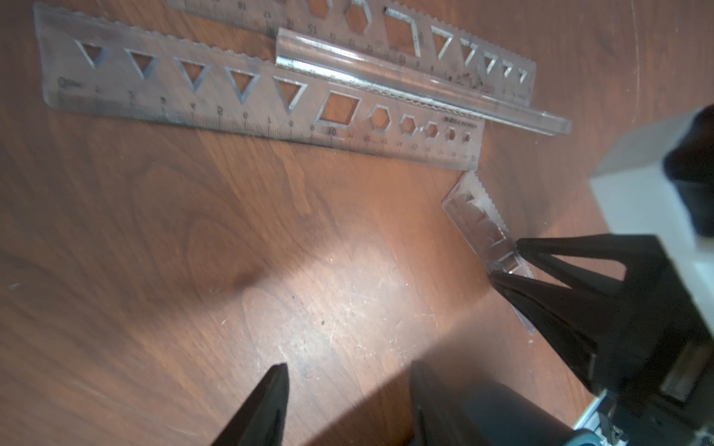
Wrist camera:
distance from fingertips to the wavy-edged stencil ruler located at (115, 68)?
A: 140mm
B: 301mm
A
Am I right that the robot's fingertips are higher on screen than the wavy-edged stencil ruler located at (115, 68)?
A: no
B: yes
A
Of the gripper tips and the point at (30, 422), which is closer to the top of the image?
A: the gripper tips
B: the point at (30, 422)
A
